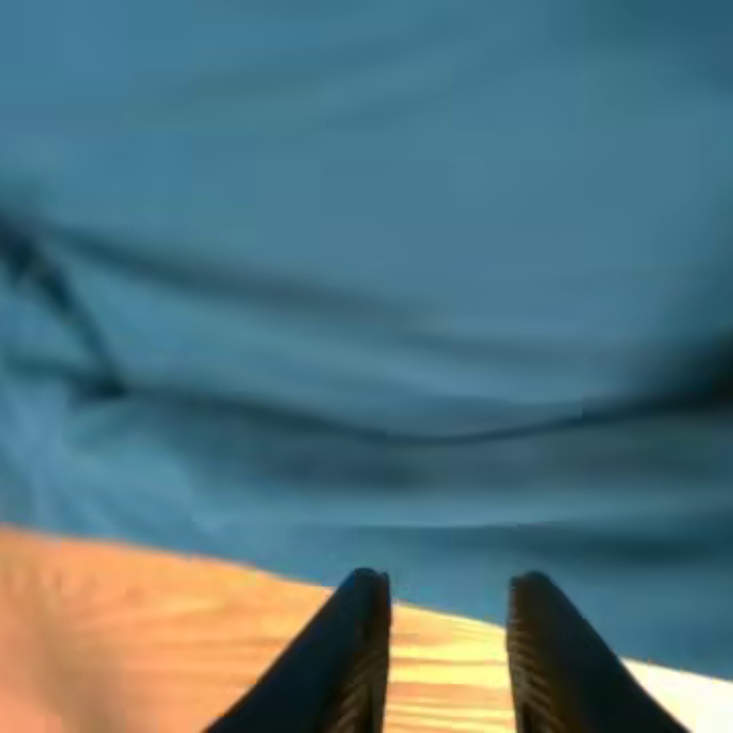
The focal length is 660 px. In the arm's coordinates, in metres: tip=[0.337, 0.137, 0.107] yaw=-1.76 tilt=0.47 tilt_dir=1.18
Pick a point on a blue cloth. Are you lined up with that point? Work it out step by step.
Blue cloth: at (310, 288)
Spot straight below the gripper: (625, 366)
Offset right in the picture ≈ -0.114 m
Offset up in the picture ≈ 0.010 m
Picture right, in the arm's axes = (cos(yaw), sin(yaw)) = (cos(-1.76), sin(-1.76)) = (-0.188, -0.982)
Picture up, in the arm's axes = (-sin(yaw), cos(yaw)) = (0.982, -0.188)
Move = offset right × picture right + offset up × picture up = -0.114 × (-0.188, -0.982) + 0.010 × (0.982, -0.188) = (0.031, 0.110) m
Goal = tip + move = (0.337, 0.137) + (0.031, 0.110) = (0.368, 0.247) m
Distance to move = √(0.031² + 0.110²) = 0.114 m
Lined up (within 0.02 m)? 0.114 ≥ 0.02, so no
